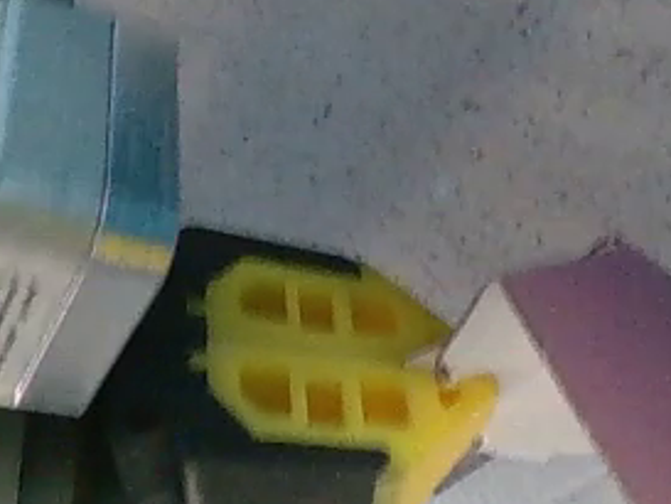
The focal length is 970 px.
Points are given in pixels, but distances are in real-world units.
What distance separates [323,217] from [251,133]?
5.5 centimetres

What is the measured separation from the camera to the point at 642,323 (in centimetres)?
15.6

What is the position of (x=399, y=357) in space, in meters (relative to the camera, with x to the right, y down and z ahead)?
(0.013, 0.020, 0.188)

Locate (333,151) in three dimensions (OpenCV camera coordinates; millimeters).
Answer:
(-1, -39, 369)

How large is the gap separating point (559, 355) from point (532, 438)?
0.168 feet

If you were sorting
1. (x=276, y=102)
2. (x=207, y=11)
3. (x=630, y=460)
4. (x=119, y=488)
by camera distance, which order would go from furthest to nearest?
(x=207, y=11) > (x=276, y=102) > (x=119, y=488) > (x=630, y=460)

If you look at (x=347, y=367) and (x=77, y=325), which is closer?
(x=77, y=325)

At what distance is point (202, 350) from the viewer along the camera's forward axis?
170 mm

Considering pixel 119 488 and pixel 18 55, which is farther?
pixel 119 488

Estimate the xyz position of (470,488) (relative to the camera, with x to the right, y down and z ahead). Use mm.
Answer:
(43, 75, 306)

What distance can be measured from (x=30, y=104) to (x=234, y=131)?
29.1cm

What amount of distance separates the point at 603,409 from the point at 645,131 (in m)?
0.18

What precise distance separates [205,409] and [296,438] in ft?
0.05

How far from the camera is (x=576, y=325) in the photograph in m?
0.15

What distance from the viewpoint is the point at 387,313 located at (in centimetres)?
19.6

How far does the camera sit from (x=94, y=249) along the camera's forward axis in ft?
0.36

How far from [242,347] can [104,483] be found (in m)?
0.03

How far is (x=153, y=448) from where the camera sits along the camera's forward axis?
0.520 feet

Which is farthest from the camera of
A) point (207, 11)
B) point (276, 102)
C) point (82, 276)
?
point (207, 11)

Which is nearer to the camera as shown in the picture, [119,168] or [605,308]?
[119,168]

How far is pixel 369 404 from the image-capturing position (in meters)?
0.18

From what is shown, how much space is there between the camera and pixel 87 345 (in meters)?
0.12

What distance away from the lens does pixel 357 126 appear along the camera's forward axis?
14.36 inches
